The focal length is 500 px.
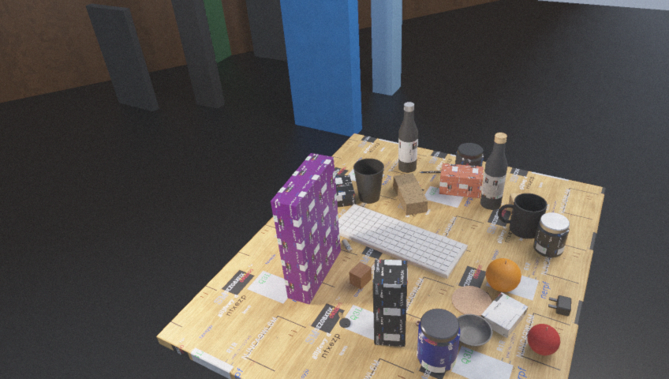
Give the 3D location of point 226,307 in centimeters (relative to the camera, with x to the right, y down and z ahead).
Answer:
(-26.4, 28.7, 122.1)

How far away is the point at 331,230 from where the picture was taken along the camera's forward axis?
125.8cm

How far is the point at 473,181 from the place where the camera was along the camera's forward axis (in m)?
1.472

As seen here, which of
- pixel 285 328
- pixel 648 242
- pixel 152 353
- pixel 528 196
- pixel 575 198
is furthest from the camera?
pixel 648 242

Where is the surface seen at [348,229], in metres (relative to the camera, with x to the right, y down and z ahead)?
(0.039, 0.111, 1.400)

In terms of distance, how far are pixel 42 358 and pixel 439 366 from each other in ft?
5.248

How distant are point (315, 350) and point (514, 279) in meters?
0.485

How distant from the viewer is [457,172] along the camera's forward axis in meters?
1.497

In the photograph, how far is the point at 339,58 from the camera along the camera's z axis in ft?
9.196

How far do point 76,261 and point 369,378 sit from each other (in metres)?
1.797

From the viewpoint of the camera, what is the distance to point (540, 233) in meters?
1.261

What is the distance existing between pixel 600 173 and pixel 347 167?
64.43 inches

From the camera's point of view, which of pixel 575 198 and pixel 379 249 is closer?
pixel 379 249

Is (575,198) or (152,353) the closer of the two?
(575,198)

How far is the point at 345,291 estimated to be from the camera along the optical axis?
1.238 metres

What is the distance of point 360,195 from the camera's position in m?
1.513

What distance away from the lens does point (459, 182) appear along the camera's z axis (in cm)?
148.8
